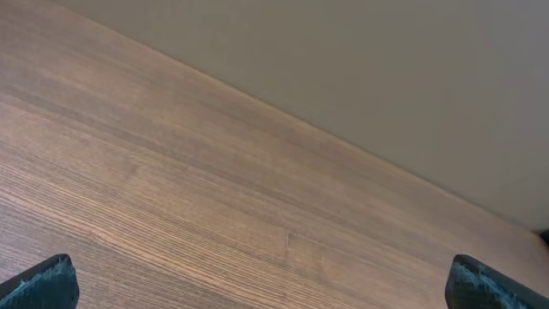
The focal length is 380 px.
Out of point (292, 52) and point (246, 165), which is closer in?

point (246, 165)

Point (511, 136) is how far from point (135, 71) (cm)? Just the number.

59.9

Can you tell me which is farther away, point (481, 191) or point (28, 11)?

point (481, 191)

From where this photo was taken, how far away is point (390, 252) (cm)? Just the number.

45.7

